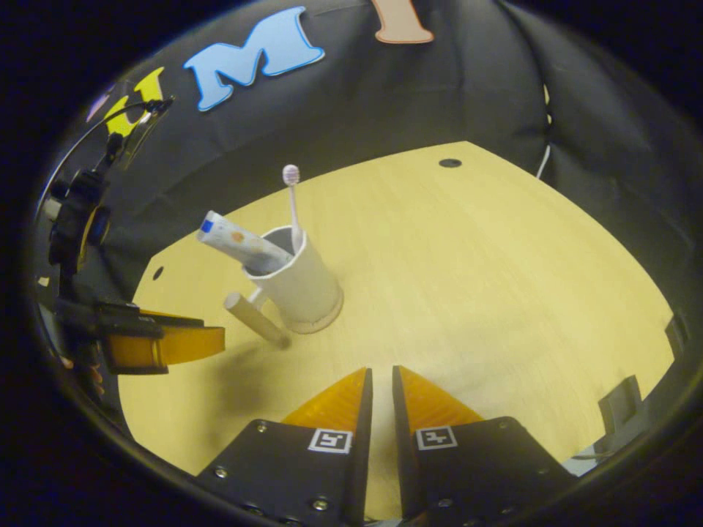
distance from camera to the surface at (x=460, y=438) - 55 mm.
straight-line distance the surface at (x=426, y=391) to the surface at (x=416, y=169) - 508 mm.
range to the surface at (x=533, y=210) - 294 mm.
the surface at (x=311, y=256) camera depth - 227 mm.
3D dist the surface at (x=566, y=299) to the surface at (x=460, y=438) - 251 mm.
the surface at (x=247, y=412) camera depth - 223 mm.
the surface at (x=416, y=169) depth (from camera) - 483 mm.
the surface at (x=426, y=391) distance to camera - 103 mm.
